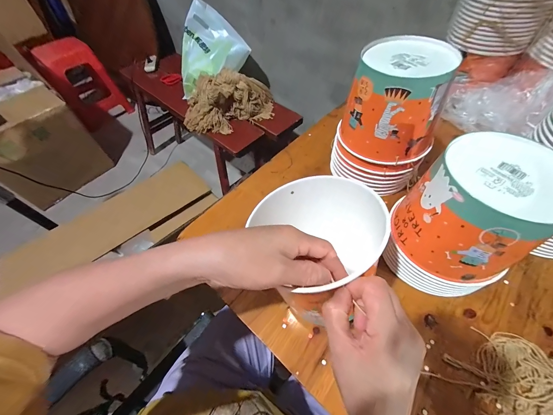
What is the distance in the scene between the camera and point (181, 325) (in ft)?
2.020

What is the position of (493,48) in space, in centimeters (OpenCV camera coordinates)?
(45.0, -32.9, 49.3)

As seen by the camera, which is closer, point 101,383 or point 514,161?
point 514,161

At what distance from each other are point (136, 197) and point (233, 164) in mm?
857

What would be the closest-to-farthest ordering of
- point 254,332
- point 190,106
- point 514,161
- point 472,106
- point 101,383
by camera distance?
1. point 514,161
2. point 254,332
3. point 101,383
4. point 472,106
5. point 190,106

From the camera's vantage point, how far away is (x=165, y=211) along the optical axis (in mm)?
820

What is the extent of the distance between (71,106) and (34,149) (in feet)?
1.944

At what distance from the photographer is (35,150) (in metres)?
1.180

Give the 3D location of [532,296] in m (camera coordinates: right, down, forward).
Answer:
(0.370, 0.129, 0.344)

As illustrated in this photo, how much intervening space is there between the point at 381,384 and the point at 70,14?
269.3cm

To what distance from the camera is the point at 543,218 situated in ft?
0.733

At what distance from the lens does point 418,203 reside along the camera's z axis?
0.997 feet

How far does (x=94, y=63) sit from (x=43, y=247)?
4.168 feet

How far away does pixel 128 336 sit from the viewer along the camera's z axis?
0.545 metres

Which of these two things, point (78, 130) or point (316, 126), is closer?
point (316, 126)

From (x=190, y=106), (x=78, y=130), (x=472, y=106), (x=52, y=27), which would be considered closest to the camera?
(x=472, y=106)

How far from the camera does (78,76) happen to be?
1.635 metres

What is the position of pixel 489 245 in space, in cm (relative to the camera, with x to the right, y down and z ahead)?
(22.7, 4.1, 25.3)

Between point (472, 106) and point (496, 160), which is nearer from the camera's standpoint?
point (496, 160)

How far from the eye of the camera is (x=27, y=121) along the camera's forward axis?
105.6 cm

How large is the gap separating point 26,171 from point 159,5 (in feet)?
3.684

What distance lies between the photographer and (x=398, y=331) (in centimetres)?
17.9

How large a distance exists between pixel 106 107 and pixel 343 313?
2.081 meters
